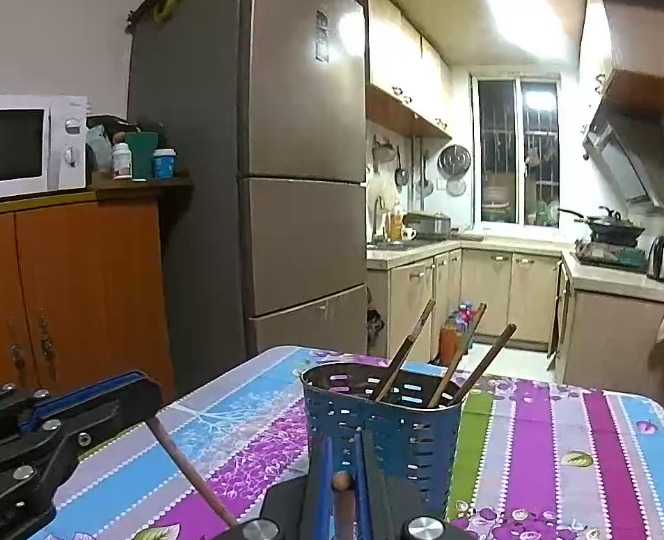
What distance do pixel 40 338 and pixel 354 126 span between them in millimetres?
1102

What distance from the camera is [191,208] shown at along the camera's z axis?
1135 mm

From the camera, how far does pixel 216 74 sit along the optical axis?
1037 millimetres

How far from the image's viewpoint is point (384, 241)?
290.0 centimetres

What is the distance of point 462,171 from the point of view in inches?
135.71

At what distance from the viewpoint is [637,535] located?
0.28 meters

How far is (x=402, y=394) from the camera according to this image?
40.1cm

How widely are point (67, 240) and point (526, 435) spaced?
0.97m

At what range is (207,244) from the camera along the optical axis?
1110 mm

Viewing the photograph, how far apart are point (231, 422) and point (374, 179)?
2.58 meters

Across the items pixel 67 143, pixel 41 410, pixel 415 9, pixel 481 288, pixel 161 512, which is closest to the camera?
pixel 41 410

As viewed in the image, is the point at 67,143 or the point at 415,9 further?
the point at 415,9

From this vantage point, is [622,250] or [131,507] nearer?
[131,507]

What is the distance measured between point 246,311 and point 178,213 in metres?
0.37

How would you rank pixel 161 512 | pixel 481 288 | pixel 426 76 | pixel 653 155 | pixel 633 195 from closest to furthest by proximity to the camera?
1. pixel 161 512
2. pixel 653 155
3. pixel 633 195
4. pixel 426 76
5. pixel 481 288

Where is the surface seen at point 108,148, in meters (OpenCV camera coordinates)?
(-0.558, -0.330, 0.952)

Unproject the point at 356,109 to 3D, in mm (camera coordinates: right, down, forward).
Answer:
(76, -540, 1363)

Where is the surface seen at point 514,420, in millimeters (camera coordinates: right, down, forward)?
(264, 208, 547)

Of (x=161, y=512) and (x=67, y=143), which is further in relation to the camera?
(x=67, y=143)

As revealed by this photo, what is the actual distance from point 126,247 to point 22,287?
29.7 centimetres

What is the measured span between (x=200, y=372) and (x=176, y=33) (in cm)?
105.2

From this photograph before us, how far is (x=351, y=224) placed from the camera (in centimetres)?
138.6

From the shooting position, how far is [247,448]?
0.51 metres
